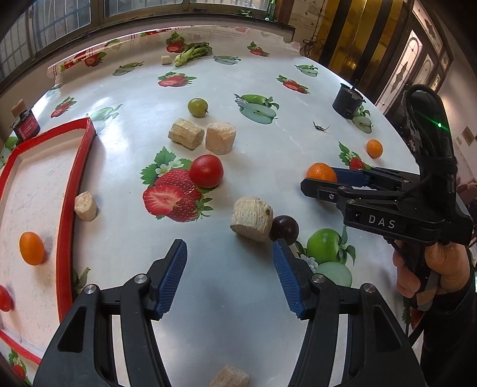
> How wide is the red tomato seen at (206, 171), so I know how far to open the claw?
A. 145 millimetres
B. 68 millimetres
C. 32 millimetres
C.
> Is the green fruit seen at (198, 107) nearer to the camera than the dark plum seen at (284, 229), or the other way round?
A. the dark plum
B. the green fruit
A.
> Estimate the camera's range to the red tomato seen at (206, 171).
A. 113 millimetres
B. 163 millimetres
B.
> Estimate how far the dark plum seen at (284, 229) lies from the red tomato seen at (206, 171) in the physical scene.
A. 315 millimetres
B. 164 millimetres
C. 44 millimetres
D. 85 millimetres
D.
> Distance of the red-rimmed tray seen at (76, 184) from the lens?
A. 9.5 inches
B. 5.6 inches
B.
